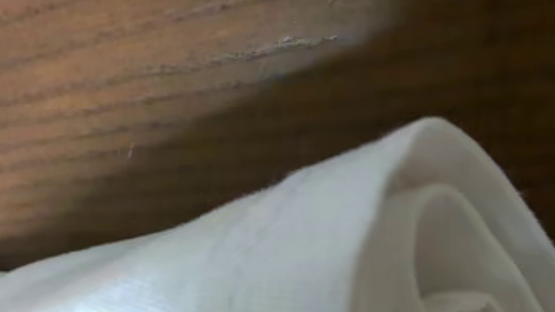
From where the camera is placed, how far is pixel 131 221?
10.1cm

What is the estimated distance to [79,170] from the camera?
101mm

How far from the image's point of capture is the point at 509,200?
0.065 metres

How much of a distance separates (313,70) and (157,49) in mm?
23

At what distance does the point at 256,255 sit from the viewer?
2.62 inches

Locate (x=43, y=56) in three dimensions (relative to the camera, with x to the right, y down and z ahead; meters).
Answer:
(-0.035, -0.015, 0.094)

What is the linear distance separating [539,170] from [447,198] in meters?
0.015

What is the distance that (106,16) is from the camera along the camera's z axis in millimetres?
86

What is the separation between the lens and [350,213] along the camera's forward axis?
0.060m

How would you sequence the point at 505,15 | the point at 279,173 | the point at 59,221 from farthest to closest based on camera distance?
the point at 59,221
the point at 279,173
the point at 505,15

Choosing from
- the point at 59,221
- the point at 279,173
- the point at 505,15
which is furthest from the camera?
the point at 59,221

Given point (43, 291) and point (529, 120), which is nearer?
point (529, 120)

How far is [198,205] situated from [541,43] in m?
0.056

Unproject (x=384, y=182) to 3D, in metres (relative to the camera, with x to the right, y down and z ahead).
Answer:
(0.011, 0.003, 0.060)

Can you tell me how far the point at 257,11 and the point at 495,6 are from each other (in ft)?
0.095

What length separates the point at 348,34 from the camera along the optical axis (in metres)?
0.071

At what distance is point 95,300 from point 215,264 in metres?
0.026

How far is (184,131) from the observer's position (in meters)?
0.088

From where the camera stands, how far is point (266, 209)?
0.231ft

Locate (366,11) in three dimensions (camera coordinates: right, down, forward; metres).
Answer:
(0.011, -0.017, 0.069)

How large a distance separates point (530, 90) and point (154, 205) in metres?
0.061
